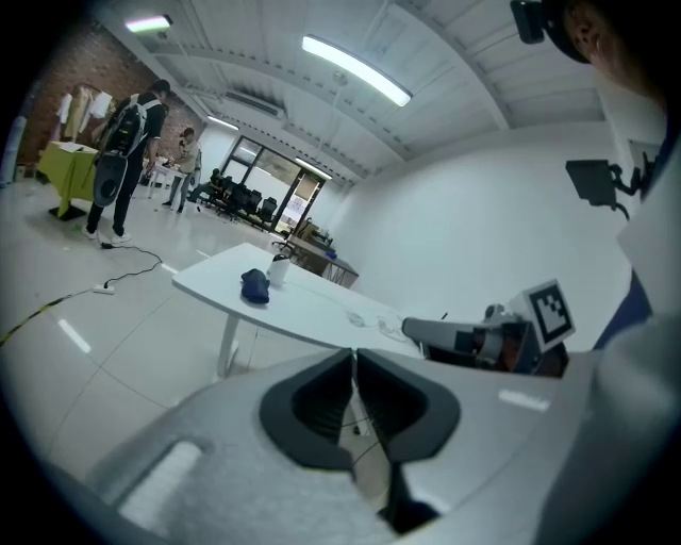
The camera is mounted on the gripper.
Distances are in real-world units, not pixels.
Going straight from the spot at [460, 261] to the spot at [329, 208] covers 4.13m.
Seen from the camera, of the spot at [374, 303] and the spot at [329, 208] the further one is the spot at [329, 208].
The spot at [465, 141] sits 1.30m from the camera.
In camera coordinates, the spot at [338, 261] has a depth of 2.27m.
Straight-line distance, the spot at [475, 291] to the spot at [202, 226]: 4.14m.
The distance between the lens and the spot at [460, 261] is 0.98m.
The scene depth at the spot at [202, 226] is 2.49m.
